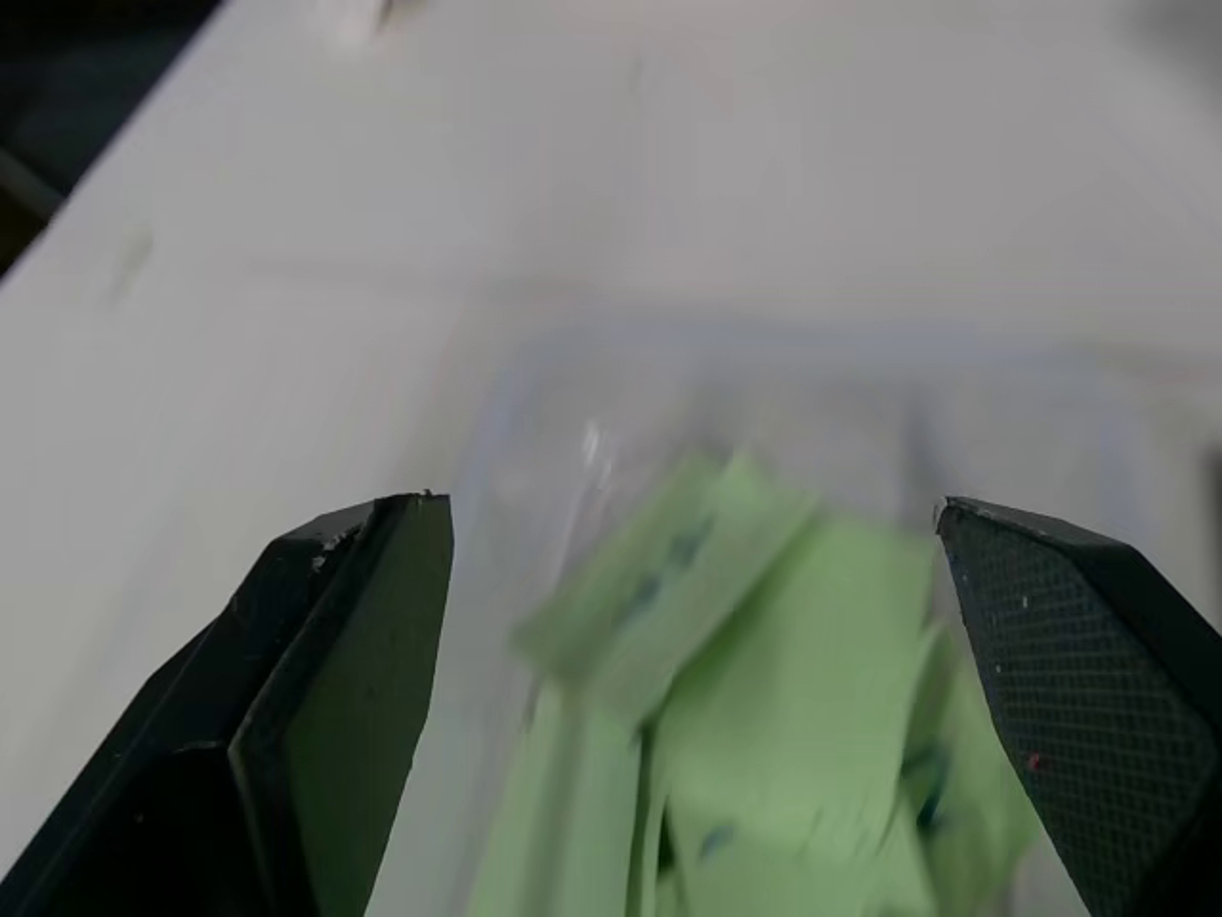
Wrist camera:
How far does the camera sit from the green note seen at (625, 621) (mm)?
around 197mm
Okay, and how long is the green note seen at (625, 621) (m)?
around 0.082m
